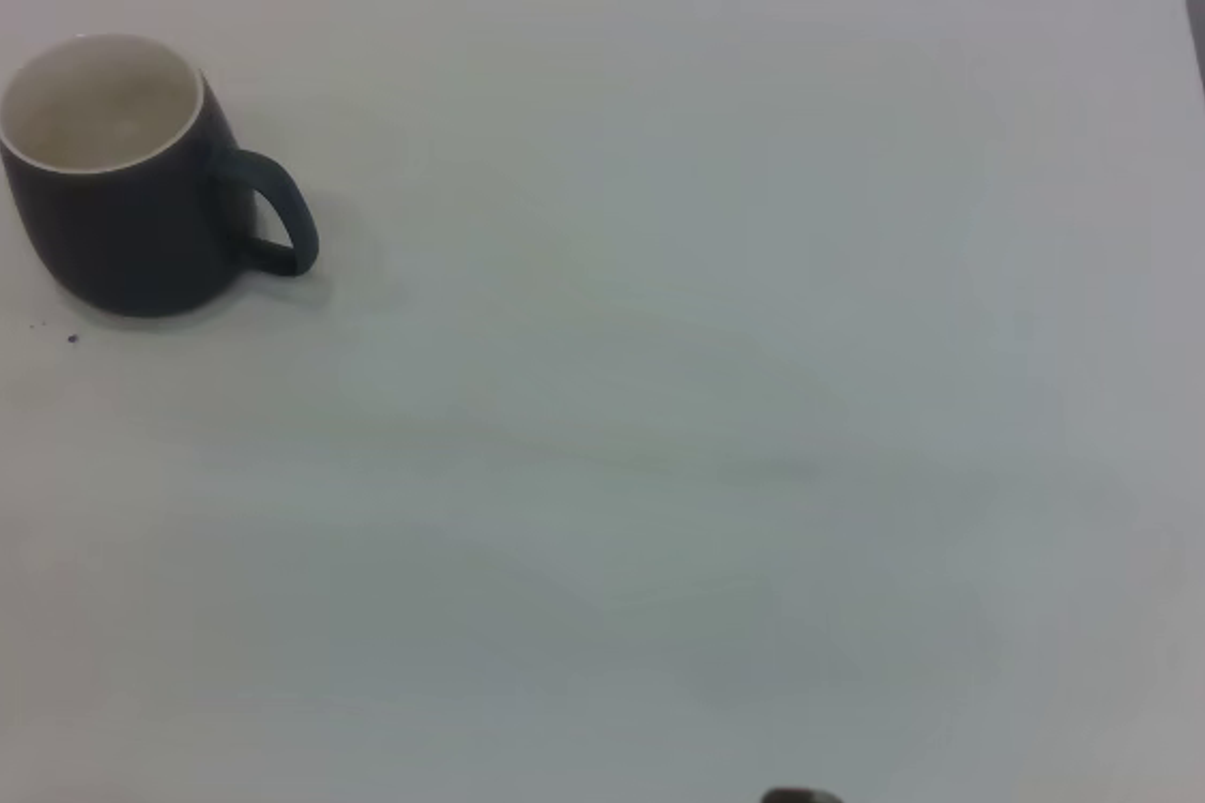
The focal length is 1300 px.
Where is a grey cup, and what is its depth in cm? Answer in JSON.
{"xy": [129, 178], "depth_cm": 50.7}
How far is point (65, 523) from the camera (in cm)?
52.7
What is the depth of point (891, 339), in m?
0.581
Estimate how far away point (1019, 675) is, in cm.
50.4
